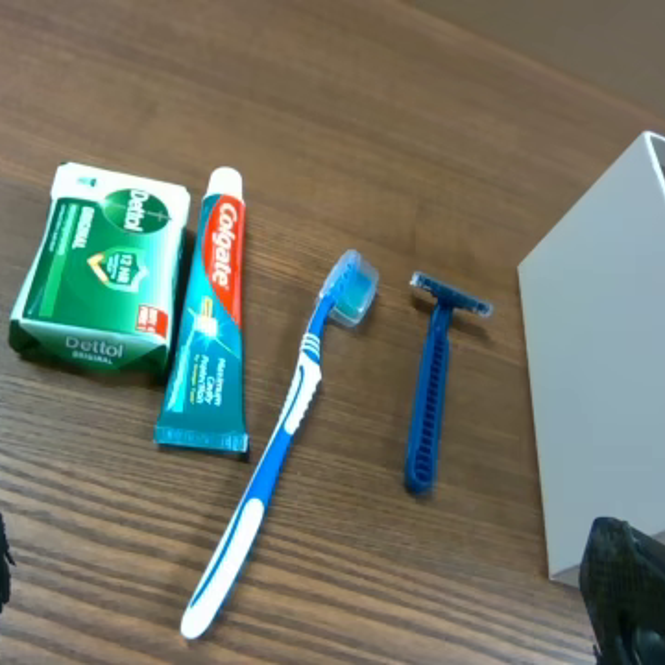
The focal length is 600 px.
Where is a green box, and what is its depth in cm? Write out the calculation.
Location: (95, 305)
Edges: (36, 258), (176, 282)
Apparent size = √((176 - 36)² + (282 - 258)²) = 142 px
True size ≈ 5.2 cm
Distance = focal length · true size / apparent size = 600 · 5.2 / 142 = 22.0 cm
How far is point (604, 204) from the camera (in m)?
0.28
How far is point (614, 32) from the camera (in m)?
0.54
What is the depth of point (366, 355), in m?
0.28
